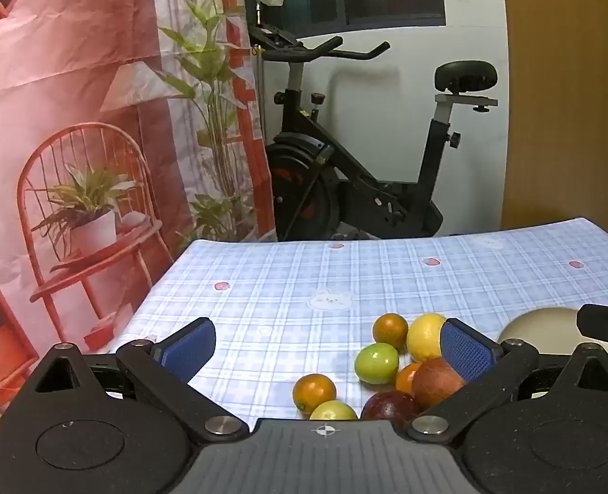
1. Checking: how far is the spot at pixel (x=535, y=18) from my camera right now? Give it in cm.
The spot at pixel (x=535, y=18) sits about 46 cm away.
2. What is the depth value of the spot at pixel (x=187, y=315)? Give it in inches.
Close to 20 in.
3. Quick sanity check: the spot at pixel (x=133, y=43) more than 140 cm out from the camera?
No.
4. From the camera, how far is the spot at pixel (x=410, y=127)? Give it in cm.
Around 128 cm.
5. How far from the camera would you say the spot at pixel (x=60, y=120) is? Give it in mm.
Maybe 636 mm.
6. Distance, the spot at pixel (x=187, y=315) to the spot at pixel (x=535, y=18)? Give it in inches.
Looks like 33 in.
